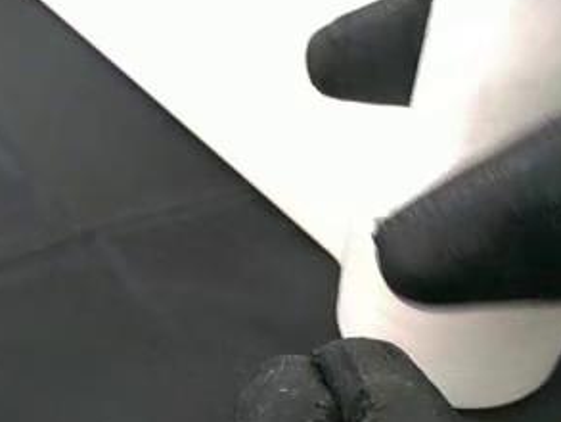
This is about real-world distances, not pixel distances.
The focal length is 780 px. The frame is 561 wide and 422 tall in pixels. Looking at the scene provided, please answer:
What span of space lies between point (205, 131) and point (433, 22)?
12.2 cm

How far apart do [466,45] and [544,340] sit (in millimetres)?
66

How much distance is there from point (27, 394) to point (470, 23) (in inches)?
4.62

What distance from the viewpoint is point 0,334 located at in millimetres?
182

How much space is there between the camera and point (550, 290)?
10.0 cm

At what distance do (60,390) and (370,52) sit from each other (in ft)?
0.336

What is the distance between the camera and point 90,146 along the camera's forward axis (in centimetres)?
25.1

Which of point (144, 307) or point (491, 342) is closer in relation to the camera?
point (491, 342)

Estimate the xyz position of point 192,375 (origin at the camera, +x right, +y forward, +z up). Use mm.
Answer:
(-20, 175, -37)

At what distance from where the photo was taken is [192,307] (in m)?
0.193

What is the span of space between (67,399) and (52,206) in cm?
7.4

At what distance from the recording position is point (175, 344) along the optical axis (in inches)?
7.19

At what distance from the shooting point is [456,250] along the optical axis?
0.105 meters

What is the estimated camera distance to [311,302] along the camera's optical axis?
197 millimetres

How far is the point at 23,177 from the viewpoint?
0.235 meters

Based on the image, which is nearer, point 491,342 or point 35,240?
point 491,342

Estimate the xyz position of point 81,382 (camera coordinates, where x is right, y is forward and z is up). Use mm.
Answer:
(-45, 171, -38)

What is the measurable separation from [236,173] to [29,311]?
80 millimetres

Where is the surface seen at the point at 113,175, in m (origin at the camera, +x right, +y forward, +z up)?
(-0.051, 0.239, 0.010)

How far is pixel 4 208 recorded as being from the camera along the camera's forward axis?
22.3 cm
